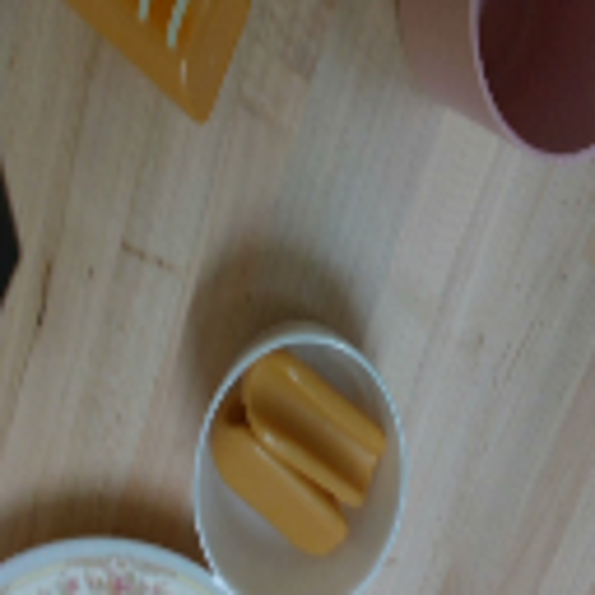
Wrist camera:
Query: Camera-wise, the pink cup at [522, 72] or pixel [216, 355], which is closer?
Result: the pink cup at [522, 72]
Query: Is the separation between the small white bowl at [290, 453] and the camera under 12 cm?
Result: no
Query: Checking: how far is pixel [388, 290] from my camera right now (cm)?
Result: 31.5 cm
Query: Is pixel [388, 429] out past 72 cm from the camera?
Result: no
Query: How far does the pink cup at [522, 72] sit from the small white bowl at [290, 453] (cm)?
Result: 17.6 cm
